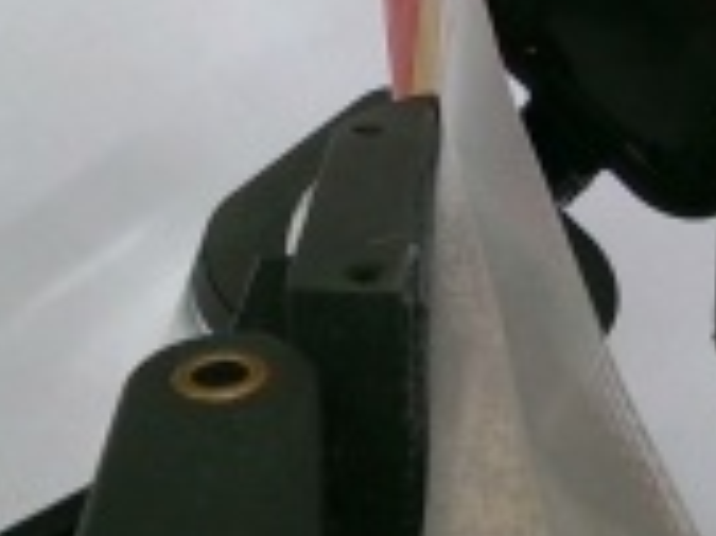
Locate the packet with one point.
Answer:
(479, 342)

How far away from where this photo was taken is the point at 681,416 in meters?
0.334

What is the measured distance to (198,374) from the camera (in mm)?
80

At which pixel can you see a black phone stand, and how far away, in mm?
(676, 34), 220 mm

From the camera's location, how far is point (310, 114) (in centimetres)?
34.4

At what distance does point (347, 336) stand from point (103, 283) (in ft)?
0.754

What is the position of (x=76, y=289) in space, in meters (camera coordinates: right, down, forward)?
(-0.070, 0.005, 0.300)

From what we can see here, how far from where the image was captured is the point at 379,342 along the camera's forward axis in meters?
0.081

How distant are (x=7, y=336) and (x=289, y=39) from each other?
0.124 meters

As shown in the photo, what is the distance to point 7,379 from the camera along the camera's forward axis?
0.286 meters

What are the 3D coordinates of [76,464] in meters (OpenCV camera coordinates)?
(-0.065, 0.045, 0.282)

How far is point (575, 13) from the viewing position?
0.765 ft

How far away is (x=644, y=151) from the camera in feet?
0.786

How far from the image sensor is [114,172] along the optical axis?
12.49 inches

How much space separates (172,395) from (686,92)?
0.173m

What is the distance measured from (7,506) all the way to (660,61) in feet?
0.576
